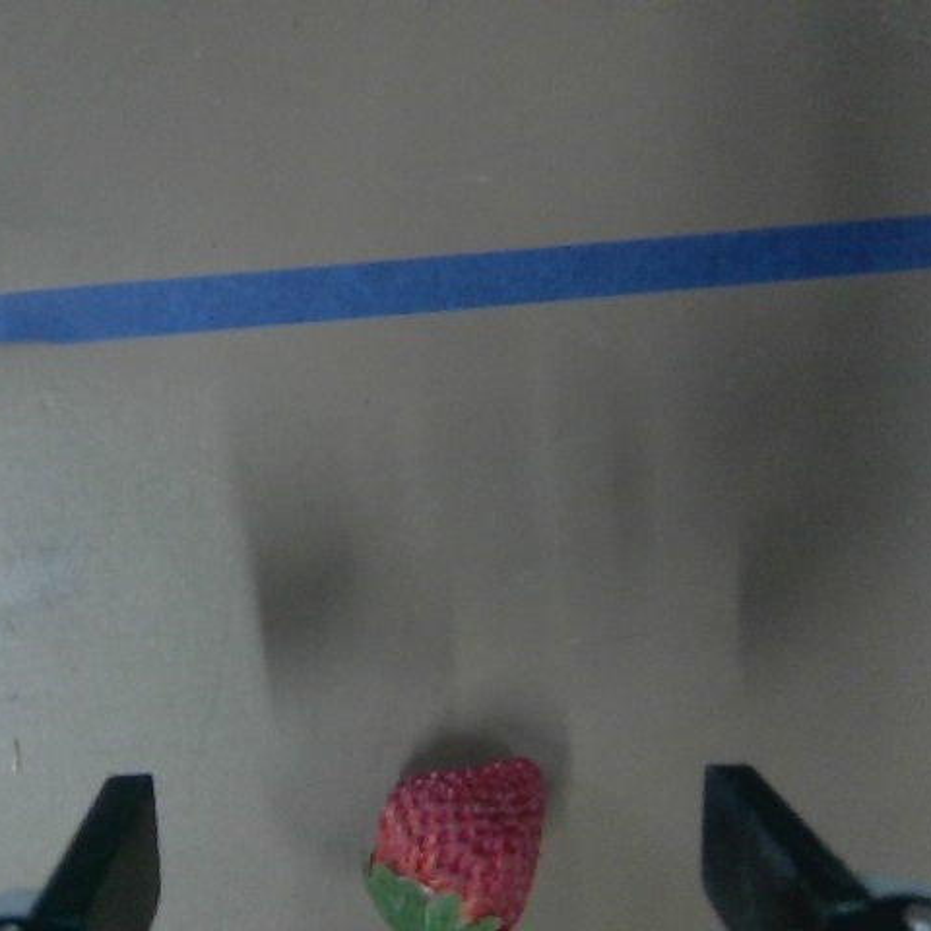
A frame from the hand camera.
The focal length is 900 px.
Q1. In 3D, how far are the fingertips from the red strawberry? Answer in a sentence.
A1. From the end effector fingertips to the red strawberry it is 0.013 m.

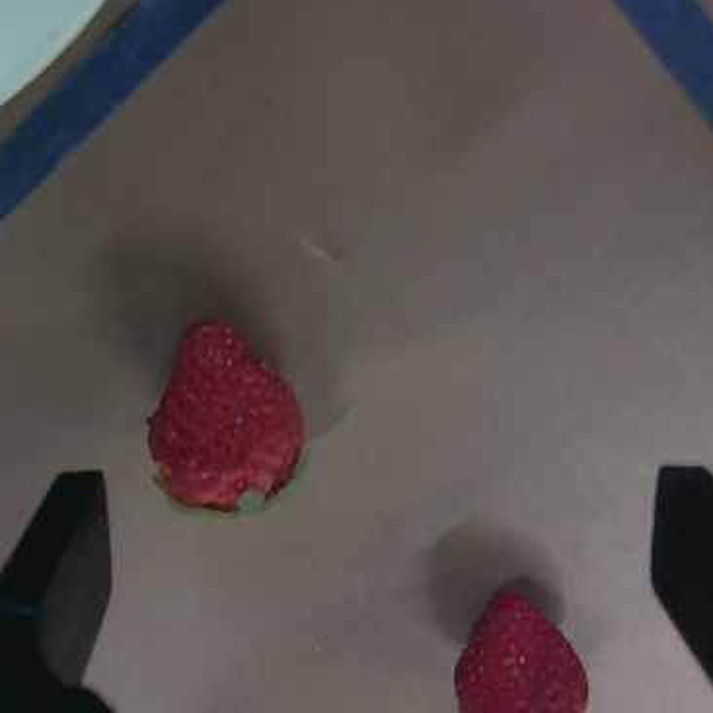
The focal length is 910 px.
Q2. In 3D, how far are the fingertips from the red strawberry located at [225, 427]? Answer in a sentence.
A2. From the end effector fingertips to the red strawberry located at [225, 427] it is 0.031 m.

